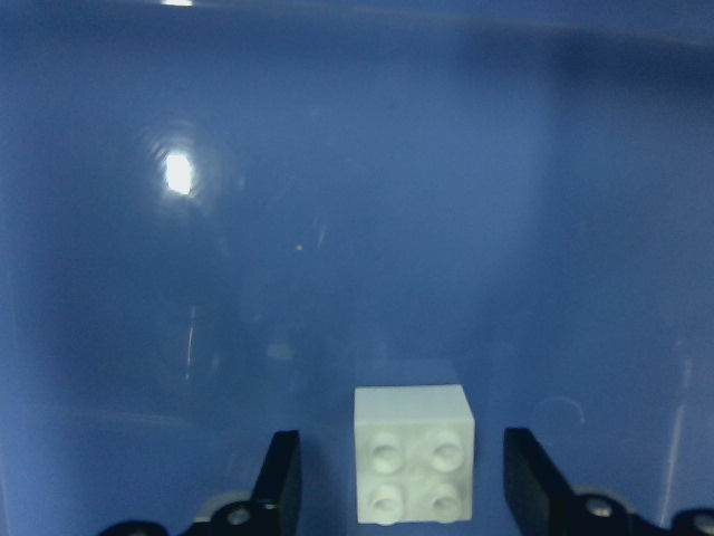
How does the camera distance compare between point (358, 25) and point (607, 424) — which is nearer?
point (358, 25)

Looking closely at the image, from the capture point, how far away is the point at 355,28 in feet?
0.425

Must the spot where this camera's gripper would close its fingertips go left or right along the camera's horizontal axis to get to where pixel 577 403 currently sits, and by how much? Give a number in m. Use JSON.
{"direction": "right", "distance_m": 0.053}

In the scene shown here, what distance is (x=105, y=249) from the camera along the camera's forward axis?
0.144 m

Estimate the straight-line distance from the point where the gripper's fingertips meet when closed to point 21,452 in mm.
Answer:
118

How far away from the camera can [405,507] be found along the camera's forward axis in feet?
0.461

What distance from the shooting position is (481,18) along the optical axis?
0.418 feet

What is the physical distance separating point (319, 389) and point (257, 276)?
0.127ft

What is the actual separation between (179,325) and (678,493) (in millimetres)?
164

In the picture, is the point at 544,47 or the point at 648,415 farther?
the point at 648,415

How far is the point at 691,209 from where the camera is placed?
14.1 cm

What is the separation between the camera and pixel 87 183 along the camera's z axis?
13.9cm

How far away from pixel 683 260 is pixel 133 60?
157mm

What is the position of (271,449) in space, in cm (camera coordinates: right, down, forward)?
(-2.4, 4.9, 14.1)

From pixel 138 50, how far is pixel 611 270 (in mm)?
139

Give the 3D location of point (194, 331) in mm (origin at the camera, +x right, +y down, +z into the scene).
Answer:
(-48, 18, 150)

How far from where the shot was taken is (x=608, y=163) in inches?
5.43

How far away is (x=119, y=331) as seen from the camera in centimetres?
15.0

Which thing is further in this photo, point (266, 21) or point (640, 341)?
point (640, 341)

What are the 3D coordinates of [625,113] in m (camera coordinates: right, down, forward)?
(0.069, -0.041, 0.135)

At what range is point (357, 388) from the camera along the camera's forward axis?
15.4 centimetres

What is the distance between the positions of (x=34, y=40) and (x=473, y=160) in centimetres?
11.7

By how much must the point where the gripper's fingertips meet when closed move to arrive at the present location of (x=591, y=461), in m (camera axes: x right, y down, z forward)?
(0.060, 0.002, 0.000)
